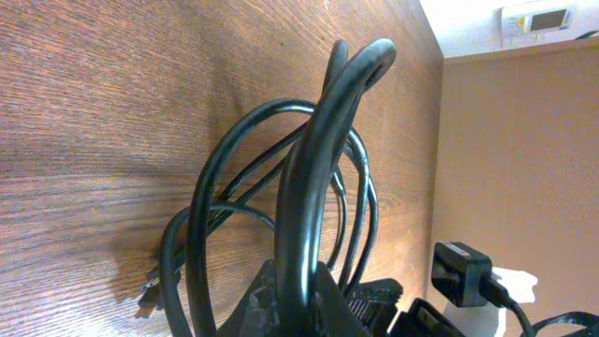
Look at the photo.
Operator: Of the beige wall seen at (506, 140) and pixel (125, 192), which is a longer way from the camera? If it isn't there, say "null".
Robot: the beige wall seen at (506, 140)
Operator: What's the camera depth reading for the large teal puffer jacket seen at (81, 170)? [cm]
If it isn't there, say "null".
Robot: null
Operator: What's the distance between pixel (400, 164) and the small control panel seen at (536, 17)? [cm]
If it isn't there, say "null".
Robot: 45.4cm
